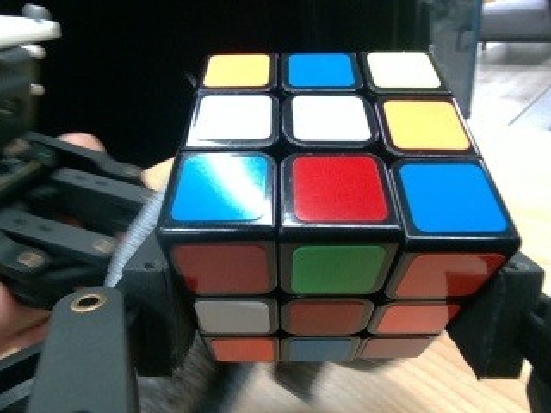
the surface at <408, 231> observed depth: 6.0cm
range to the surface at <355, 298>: 7.4cm
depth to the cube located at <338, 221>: 6.1cm
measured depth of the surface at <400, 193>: 6.5cm
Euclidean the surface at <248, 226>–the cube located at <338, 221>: 1.4cm
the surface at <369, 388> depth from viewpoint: 21.3cm
